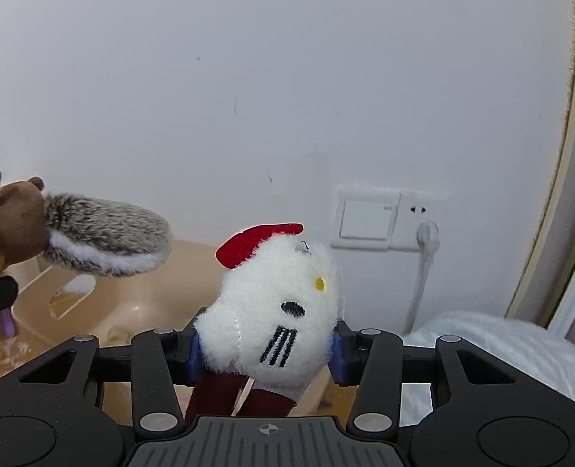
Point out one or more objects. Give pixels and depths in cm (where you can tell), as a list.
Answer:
- striped white cloth (530, 347): 36.6 cm
- red bow (252, 245): 13.5 cm
- container (134, 280)

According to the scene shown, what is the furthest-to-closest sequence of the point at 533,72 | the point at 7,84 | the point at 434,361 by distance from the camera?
the point at 533,72
the point at 7,84
the point at 434,361

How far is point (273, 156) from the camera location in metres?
0.436

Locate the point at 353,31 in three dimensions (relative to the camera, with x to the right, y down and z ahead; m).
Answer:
(0.081, -0.237, 0.378)

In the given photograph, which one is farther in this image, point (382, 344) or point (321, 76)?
point (321, 76)

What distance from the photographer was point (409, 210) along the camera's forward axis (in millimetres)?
486

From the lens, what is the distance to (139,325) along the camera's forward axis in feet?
1.428

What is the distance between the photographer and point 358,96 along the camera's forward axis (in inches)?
16.34

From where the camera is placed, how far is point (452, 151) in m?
0.460

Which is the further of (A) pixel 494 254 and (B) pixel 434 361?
(A) pixel 494 254

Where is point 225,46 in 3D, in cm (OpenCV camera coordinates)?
(-6.8, -21.3, 37.0)

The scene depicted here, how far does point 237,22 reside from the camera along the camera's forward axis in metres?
0.359

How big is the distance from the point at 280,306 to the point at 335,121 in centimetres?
35.5

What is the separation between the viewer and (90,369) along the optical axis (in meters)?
0.072

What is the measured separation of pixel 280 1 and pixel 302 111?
135mm

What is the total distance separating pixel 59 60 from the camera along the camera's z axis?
34.2 cm

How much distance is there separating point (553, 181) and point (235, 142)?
20.94 inches

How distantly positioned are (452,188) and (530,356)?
257 millimetres
